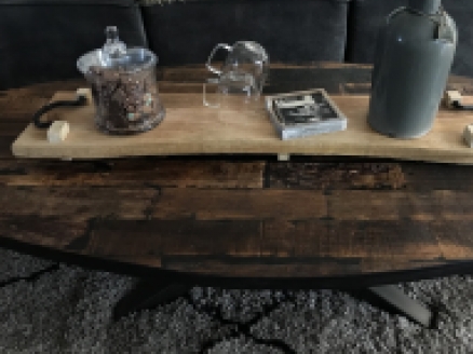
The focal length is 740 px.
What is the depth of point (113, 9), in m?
1.753
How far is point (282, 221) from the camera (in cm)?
105.0
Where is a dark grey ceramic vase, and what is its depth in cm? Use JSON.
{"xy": [411, 67], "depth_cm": 110.5}
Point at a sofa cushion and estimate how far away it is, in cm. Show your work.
Position in the image: (253, 21)
Edge pixels: (147, 29), (346, 21)
Size in pixels = √((346 − 147)² + (29 − 21)²) = 199 px
Real size ≈ 48.7 cm
Depth = focal length × real size ÷ size in pixels = 740 × 48.7 ÷ 199 = 181.1 cm
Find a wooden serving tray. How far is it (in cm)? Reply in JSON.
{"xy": [262, 135], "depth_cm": 118.1}
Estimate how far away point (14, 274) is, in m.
1.365
